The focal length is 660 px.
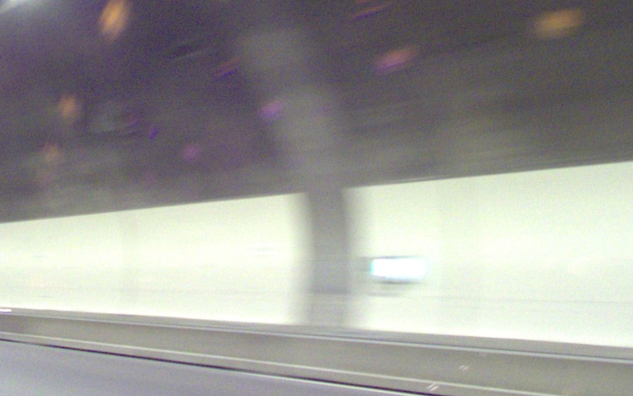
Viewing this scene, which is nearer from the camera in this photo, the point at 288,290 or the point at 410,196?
the point at 410,196

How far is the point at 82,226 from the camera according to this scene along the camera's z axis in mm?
19717

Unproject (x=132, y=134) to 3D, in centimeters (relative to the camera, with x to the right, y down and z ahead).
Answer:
(-465, -157, 1636)

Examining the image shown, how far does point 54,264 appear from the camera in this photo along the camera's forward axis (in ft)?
68.2

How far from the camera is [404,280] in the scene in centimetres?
1363

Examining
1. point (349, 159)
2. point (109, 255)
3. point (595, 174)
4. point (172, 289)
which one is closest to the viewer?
point (595, 174)

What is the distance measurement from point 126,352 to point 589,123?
834 cm

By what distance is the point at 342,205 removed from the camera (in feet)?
47.4

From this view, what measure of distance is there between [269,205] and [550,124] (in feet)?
21.0

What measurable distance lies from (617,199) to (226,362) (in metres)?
7.03

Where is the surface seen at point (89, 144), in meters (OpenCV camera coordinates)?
(-6.30, -1.45, 17.77)

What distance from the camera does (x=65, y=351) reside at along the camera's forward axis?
36.4ft

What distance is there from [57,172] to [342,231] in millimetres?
9619

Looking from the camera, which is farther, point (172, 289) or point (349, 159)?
point (172, 289)

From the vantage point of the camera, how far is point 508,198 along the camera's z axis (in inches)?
492

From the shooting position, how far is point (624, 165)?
11357 millimetres

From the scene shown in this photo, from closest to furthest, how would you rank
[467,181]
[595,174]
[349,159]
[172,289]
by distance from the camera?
[595,174] < [467,181] < [349,159] < [172,289]

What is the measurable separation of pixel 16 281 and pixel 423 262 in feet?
50.6

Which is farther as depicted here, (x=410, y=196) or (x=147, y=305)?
(x=147, y=305)

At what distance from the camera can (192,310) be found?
16.8 meters

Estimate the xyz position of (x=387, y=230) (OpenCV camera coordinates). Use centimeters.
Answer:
(144, 66, 1390)

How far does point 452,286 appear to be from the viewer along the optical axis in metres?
13.1

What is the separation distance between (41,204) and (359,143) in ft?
39.2
